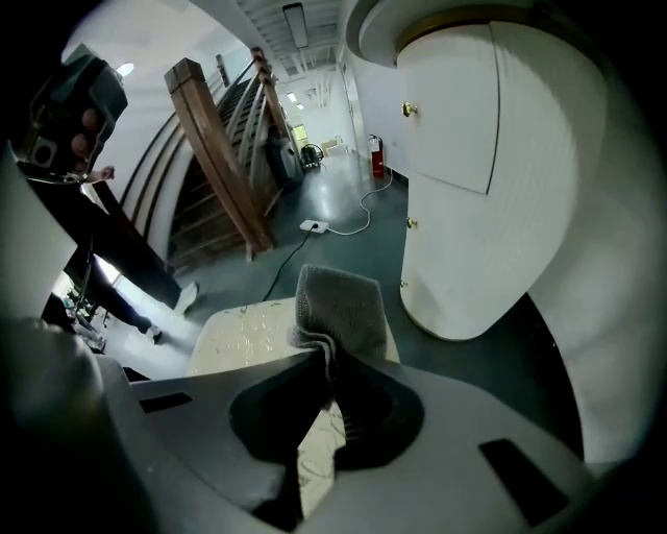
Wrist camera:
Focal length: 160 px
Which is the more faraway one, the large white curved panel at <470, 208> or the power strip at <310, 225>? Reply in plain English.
Out of the large white curved panel at <470, 208> and the power strip at <310, 225>, the one further from the camera is the power strip.
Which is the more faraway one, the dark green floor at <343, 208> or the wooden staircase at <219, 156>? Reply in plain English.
Out of the dark green floor at <343, 208> and the wooden staircase at <219, 156>, the one further from the camera is the dark green floor.
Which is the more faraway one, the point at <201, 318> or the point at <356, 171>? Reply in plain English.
Out of the point at <201, 318> and the point at <356, 171>, the one further from the camera is the point at <356, 171>.
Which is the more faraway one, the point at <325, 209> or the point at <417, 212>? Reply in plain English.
Out of the point at <325, 209> and the point at <417, 212>, the one further from the camera is the point at <325, 209>.
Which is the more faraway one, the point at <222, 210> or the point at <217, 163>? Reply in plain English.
Out of the point at <222, 210> and the point at <217, 163>, the one further from the camera is the point at <222, 210>.
